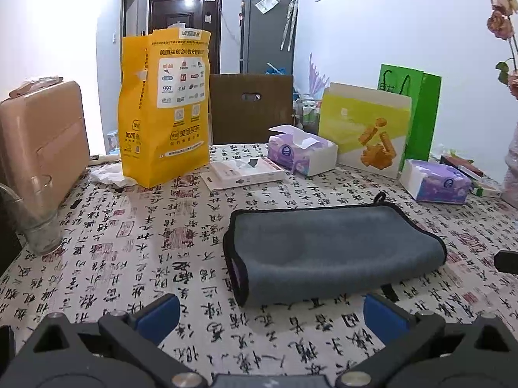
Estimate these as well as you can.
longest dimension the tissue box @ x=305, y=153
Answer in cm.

Approx. 16.4 cm

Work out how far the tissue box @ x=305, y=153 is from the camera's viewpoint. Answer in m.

Approx. 0.585 m

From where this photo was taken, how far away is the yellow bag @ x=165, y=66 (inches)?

Approx. 16.9 in

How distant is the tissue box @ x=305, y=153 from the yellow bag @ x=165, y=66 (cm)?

Approx. 32.7 cm

